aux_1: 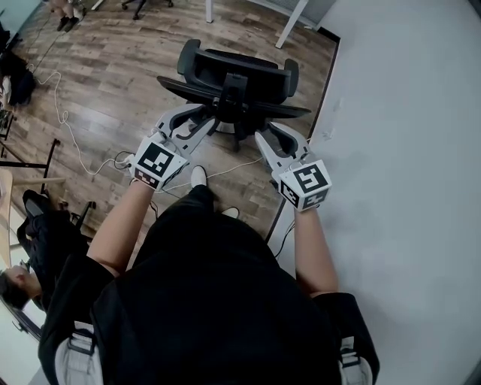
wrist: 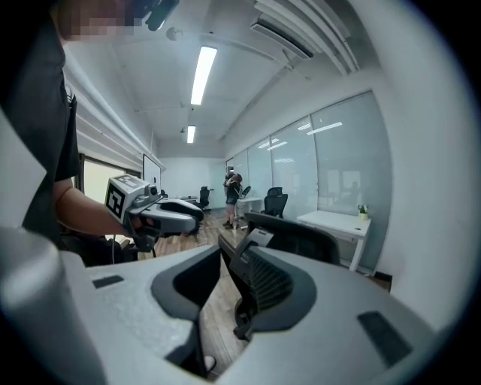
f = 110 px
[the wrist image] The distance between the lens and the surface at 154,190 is 0.210 m.
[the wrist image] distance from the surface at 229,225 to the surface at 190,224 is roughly 3.107 m
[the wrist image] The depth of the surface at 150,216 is 0.152 m.
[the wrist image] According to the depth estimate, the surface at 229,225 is 3.120 m from the camera.
